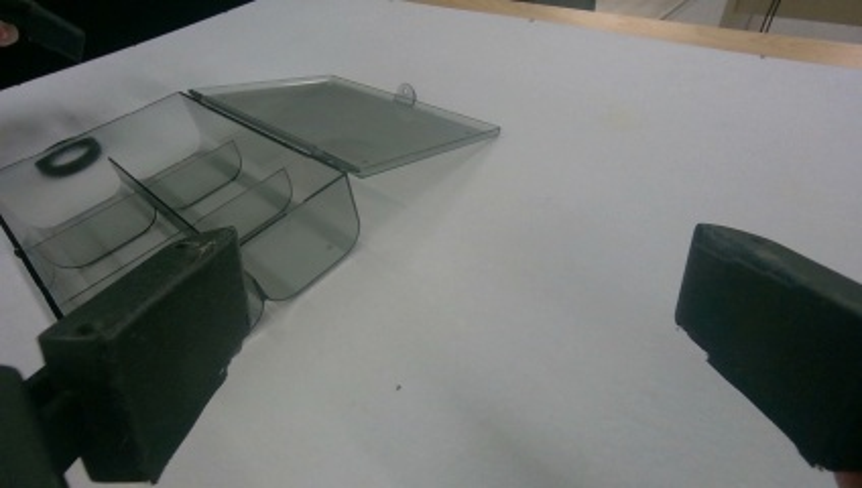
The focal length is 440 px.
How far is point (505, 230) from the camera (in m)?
0.230
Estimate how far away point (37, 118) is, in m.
0.403
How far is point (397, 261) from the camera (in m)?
0.222
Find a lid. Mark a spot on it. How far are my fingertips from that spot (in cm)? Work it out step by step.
Where the fingertips would meet: pixel (464, 277), depth ~ 11.2 cm
Lid: pixel (360, 127), depth ~ 32.3 cm
Ahead = object depth - fingertip depth = 32.3 - 11.2 = 21.1 cm
Right of the fingertips ~ -5.9 cm
Down from the fingertips ~ -9.5 cm
Total distance = sqrt(ahead**2 + right**2 + down**2) = sqrt(21.1**2 + (-5.9)**2 + (-9.5)**2) = 23.9 cm
